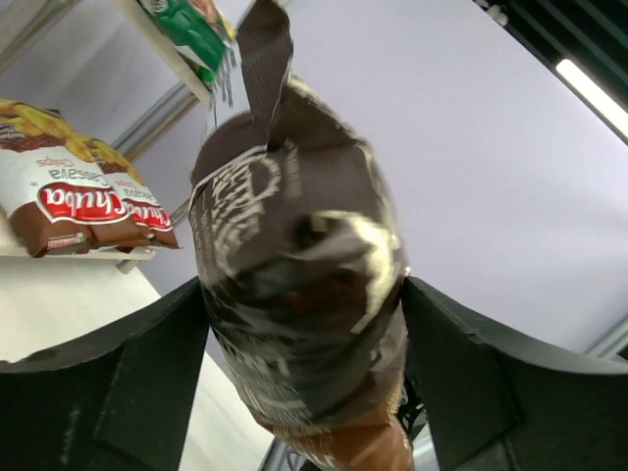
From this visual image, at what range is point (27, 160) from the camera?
0.468 m

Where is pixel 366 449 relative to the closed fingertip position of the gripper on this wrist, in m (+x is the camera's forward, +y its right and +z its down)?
(0.022, 0.025, 0.076)

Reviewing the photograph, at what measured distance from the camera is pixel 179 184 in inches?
34.89

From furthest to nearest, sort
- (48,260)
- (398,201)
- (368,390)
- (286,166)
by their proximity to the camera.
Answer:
(398,201)
(48,260)
(368,390)
(286,166)

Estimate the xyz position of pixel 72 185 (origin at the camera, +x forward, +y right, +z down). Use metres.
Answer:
(0.492, -0.317, -0.069)

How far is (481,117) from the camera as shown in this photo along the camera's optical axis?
0.829 meters

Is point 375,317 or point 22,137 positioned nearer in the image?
point 375,317

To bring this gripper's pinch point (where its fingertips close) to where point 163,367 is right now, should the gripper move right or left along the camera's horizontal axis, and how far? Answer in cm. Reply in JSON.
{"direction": "left", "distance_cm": 3.9}

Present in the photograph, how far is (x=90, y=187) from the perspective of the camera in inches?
20.35

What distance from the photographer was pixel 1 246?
0.416m

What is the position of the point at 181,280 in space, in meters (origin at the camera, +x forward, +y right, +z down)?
(0.868, -0.306, 0.093)

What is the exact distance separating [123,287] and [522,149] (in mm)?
852

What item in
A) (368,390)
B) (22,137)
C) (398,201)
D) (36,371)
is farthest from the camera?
(398,201)

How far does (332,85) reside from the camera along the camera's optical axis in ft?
2.841

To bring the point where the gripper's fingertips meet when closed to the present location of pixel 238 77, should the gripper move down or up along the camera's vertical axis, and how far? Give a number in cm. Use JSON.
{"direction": "up", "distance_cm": 7.2}

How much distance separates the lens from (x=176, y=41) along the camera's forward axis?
0.339 meters

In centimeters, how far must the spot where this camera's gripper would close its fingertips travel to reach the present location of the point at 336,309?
3.8

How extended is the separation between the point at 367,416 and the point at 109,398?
11.1 centimetres

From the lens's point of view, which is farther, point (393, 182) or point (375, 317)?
point (393, 182)

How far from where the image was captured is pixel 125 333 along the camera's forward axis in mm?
90

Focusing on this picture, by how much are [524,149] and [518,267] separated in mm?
253

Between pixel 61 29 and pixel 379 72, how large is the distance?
0.606m

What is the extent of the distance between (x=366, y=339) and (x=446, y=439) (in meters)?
0.037

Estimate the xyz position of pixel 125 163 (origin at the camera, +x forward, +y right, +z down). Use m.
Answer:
(0.710, -0.356, -0.141)

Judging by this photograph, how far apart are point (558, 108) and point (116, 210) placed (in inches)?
34.84

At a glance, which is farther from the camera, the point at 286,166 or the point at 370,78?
the point at 370,78

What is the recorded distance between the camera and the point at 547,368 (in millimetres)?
64
